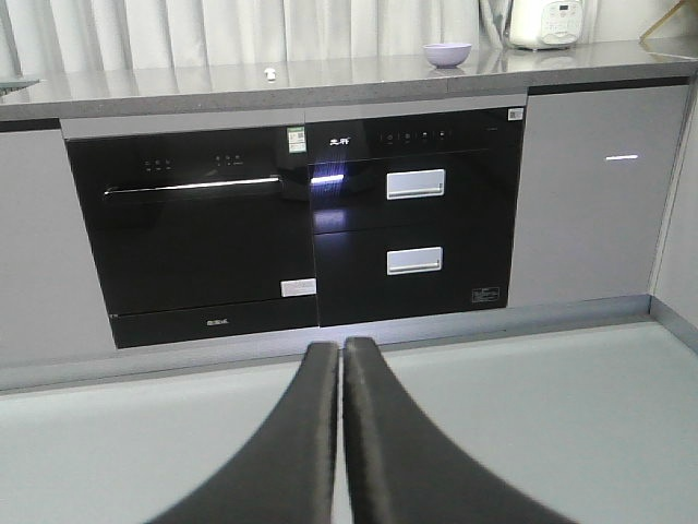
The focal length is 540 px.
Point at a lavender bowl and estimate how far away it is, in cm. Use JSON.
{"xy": [447, 52], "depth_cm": 147.4}
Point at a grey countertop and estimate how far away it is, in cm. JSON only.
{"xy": [328, 86], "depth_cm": 134.1}
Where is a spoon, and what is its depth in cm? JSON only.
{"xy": [269, 73], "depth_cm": 154.3}
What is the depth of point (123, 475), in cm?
128.5
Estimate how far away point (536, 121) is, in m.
1.456
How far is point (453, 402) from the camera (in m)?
1.468
